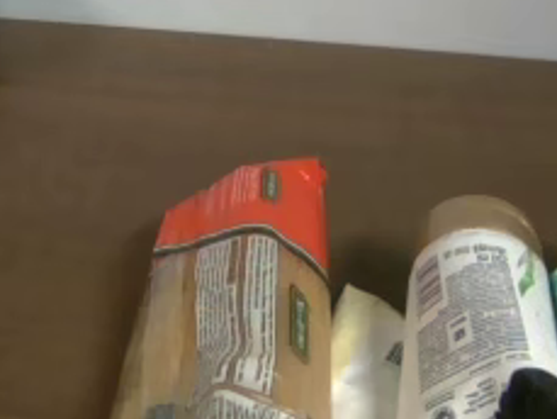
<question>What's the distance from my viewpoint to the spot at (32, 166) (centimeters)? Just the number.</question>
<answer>44.1</answer>
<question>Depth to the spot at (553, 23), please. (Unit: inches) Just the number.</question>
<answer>24.4</answer>
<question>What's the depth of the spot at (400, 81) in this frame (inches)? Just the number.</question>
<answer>22.9</answer>
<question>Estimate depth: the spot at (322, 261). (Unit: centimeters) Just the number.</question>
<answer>32.6</answer>
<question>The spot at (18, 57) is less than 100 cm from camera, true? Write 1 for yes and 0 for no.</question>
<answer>1</answer>
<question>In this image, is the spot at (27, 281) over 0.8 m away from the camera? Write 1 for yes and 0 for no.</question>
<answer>0</answer>
